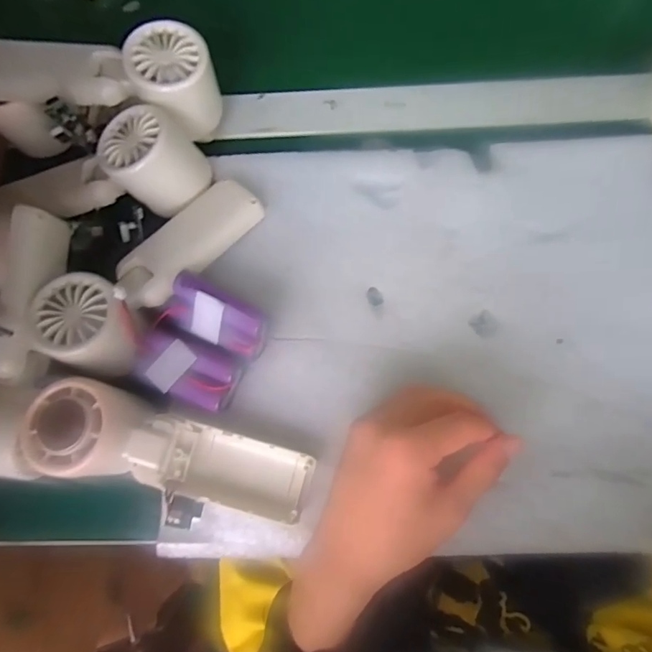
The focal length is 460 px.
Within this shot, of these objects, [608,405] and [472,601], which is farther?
[472,601]

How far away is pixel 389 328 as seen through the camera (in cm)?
31.4

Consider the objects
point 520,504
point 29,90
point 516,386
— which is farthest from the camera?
point 29,90

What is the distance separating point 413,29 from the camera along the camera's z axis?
0.568 m

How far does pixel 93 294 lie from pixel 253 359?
0.342 feet

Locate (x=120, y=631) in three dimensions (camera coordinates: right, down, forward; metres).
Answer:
(-0.273, 0.408, 0.606)

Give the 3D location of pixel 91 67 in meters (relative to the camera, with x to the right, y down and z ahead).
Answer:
(-0.157, -0.173, 0.326)

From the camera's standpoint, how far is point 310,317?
318 millimetres

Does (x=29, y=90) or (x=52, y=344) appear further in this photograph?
(x=29, y=90)

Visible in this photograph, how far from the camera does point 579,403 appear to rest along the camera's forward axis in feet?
0.917

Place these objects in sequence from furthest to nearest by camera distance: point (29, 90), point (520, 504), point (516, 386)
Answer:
1. point (29, 90)
2. point (516, 386)
3. point (520, 504)

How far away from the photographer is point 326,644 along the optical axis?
0.238 metres

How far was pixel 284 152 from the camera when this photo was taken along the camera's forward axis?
354 millimetres

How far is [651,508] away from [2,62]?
0.491 meters

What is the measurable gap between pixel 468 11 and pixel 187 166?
42.9 cm

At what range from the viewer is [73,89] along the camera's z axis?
33.1 cm

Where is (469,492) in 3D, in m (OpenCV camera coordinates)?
(0.076, 0.088, 0.233)

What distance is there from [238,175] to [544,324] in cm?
24.3

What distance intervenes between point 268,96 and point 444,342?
0.808 ft

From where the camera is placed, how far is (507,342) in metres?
0.301

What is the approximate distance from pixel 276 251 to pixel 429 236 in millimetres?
109

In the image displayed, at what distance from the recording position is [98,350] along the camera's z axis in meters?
0.286

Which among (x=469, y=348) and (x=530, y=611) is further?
(x=530, y=611)
